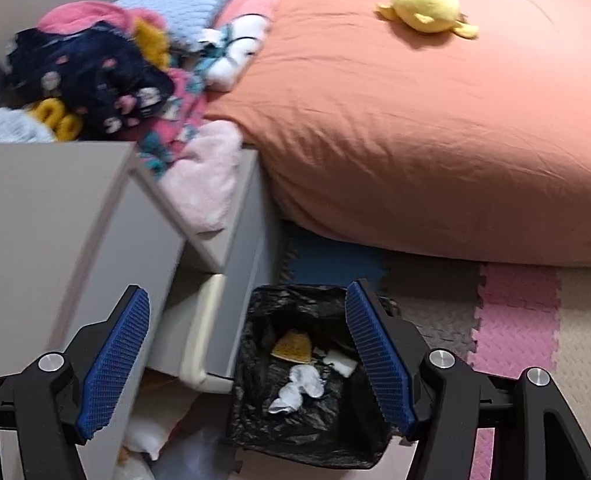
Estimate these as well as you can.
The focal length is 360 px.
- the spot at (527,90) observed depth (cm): 66
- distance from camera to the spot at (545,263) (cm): 88
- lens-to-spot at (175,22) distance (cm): 63
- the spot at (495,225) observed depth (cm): 77
